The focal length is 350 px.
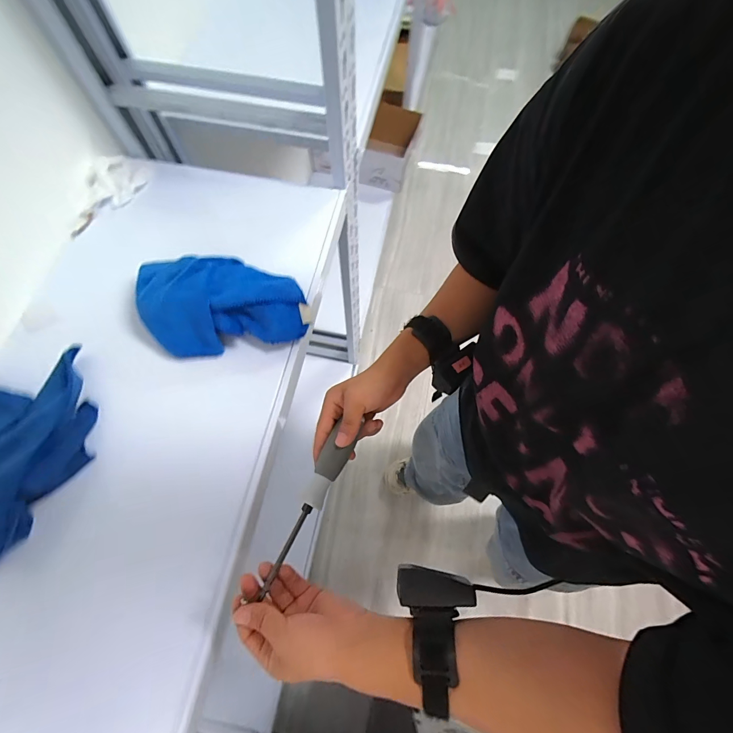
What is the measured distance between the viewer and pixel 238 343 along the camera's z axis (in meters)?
0.48

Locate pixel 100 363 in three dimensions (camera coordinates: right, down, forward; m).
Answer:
(-0.357, -0.003, 0.472)

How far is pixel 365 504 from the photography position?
1.30 meters

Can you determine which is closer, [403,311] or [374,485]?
[374,485]

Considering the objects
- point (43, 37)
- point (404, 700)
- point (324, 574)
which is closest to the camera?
point (404, 700)

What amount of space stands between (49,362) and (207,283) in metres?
0.25

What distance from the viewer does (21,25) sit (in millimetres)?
474

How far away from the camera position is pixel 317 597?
1.175 ft

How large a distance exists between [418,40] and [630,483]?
2.42 metres

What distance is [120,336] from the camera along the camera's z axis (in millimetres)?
490

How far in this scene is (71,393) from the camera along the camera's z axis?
44.3 cm

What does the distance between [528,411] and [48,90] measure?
844 millimetres

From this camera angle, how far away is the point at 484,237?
0.39 metres

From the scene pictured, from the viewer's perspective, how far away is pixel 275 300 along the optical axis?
0.46 metres

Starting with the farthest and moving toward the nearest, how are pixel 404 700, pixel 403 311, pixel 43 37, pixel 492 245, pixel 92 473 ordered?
pixel 403 311 → pixel 43 37 → pixel 92 473 → pixel 492 245 → pixel 404 700

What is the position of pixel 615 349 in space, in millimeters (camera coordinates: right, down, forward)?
(163, -11, 230)

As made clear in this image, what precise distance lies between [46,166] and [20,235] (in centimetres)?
17.7

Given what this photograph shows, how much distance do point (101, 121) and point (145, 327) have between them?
41.5 centimetres

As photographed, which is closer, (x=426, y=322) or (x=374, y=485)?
(x=426, y=322)

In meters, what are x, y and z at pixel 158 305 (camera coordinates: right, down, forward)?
(-0.264, -0.078, 0.448)

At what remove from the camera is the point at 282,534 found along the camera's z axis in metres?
1.16

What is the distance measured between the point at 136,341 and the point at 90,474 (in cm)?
17.6
